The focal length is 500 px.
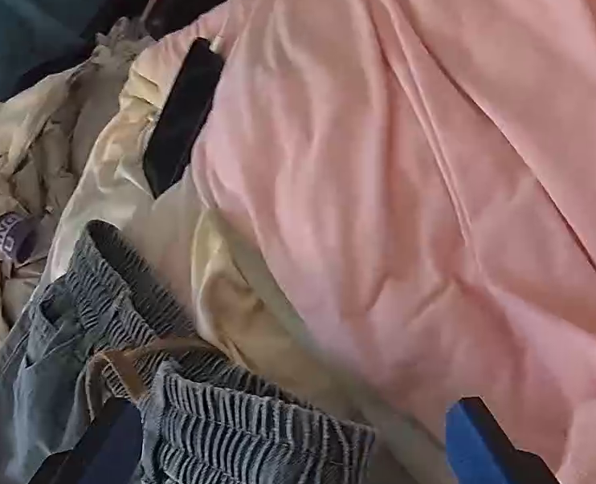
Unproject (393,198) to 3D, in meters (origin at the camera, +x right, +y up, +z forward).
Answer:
(0.044, 0.020, 0.224)

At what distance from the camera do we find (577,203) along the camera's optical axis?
0.16m

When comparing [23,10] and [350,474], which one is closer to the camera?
[350,474]

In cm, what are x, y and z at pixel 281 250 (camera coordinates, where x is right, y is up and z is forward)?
(-0.9, -0.5, 26.6)

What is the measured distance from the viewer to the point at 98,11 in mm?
1264

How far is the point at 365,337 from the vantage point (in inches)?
8.48

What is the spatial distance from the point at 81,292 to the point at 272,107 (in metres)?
0.21

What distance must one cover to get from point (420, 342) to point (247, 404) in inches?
2.94

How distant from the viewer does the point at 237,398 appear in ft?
0.60

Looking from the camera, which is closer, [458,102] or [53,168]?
[458,102]

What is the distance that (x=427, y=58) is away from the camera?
237mm

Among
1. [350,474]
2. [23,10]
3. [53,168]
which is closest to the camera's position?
[350,474]

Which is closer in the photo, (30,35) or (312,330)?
(312,330)

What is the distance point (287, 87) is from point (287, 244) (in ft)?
0.33

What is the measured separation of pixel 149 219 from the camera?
1.332 feet

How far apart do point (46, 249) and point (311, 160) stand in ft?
2.53

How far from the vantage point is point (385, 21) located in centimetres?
26.8

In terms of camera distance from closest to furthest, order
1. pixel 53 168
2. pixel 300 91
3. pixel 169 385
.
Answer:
pixel 169 385
pixel 300 91
pixel 53 168

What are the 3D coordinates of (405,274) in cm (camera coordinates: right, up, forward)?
(4.6, -1.4, 20.9)

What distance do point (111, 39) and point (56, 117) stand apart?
0.45 metres

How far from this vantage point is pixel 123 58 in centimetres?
104.7

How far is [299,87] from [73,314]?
24.5 centimetres

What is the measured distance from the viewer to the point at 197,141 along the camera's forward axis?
14.94 inches
